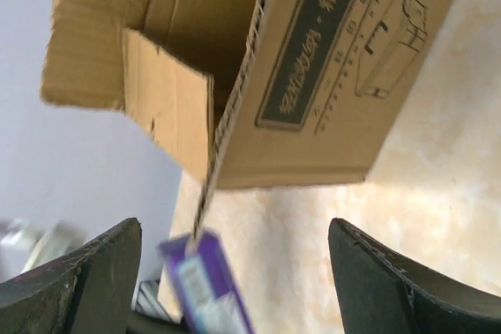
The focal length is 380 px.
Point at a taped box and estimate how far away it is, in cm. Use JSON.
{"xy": [263, 88], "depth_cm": 22.7}
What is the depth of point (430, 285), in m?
0.083
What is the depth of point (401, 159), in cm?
33.1
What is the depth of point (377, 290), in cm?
9.6
